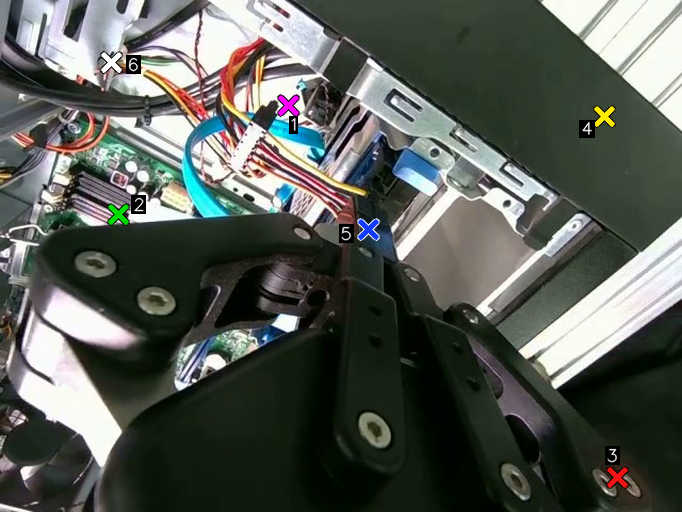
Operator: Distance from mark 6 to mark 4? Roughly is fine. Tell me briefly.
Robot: Roughly 9 inches in a straight line.
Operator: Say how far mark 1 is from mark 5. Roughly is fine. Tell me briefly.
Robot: Around 7 inches.
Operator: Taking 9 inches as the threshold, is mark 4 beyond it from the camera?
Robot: no
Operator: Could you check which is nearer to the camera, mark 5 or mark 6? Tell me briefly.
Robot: It looks like mark 5 is nearer.
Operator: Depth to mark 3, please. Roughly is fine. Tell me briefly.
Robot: The depth is 3 inches.
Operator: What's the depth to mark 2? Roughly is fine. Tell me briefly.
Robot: Its depth is about 12 inches.
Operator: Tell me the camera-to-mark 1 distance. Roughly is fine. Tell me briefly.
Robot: Its depth is about 11 inches.
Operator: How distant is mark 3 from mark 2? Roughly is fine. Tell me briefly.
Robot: I'd say 13 inches.
